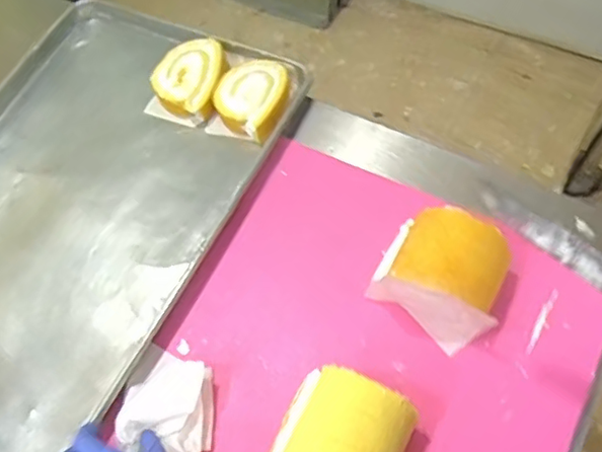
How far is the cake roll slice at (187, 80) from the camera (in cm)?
82.8
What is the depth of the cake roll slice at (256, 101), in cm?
80.2
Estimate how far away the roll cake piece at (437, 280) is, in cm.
64.2
